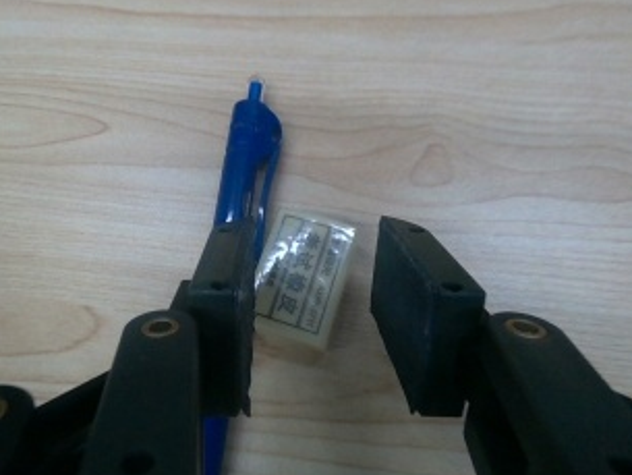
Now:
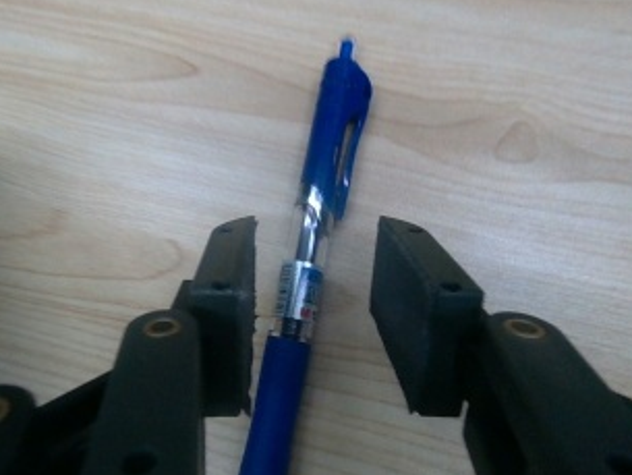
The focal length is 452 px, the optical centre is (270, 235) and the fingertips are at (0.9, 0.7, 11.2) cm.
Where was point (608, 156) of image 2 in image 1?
[525, 170]
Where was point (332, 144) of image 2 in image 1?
[244, 188]
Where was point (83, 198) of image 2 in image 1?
out of view
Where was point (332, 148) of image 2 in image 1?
[244, 192]
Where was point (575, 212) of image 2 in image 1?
[498, 232]
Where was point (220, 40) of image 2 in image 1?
[129, 94]
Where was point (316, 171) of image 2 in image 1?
[228, 217]
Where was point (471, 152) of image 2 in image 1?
[387, 180]
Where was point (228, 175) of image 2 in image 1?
[143, 232]
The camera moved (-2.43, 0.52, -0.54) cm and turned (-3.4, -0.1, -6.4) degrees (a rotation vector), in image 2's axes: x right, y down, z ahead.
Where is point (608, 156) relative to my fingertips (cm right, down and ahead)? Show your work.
In image 1: (525, 170)
Lens distortion: small
Without the rotation = (525, 170) rotated by (3.4, 0.1, 6.4) degrees = (535, 172)
Shift in x = 535 - 608 = -73 px
Pixels from centre = 535 - 270 = 265 px
Depth = (focal length * move right - pixels from centre * move ahead) / shift = (452 * (-2.43) - 265 * (-0.54)) / (-73) = (-1098.36 - (-143.1)) / (-73) = -955.26 / (-73) = 13.1 cm
Right of the camera = (x - centre x) * depth / focal length = (608 - 270) * 13.1 / 452 = 9.8 cm
Down from the camera = (y - centre y) * depth / focal length = (156 - 235) * 13.1 / 452 = -2.3 cm
From the fingertips = (right, down, depth) - fingertips = (9.8, -2.3, 13.1) - (0.9, 0.7, 11.2) = (8.9, -3.0, 1.9) cm
Would the fingertips close on that exact spot? no
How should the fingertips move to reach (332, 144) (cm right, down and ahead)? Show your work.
In image 1: (244, 188)
Lens distortion: small
Without the rotation = (244, 188) rotated by (3.4, 0.1, 6.4) degrees = (252, 158)
Shift in x = 252 - 332 = -80 px
Pixels from centre = 252 - 270 = -18 px
Depth = (focal length * move right - pixels from centre * move ahead) / shift = (452 * (-2.43) - (-18) * (-0.54)) / (-80) = (-1098.36 - 9.72) / (-80) = -1108.08 / (-80) = 13.9 cm
Right of the camera = (x - centre x) * depth / focal length = (332 - 270) * 13.9 / 452 = 1.9 cm
Down from the camera = (y - centre y) * depth / focal length = (144 - 235) * 13.9 / 452 = -2.8 cm
From the fingertips = (right, down, depth) - fingertips = (1.9, -2.8, 13.9) - (0.9, 0.7, 11.2) = (1.0, -3.5, 2.7) cm
Would the fingertips close on that exact spot? no
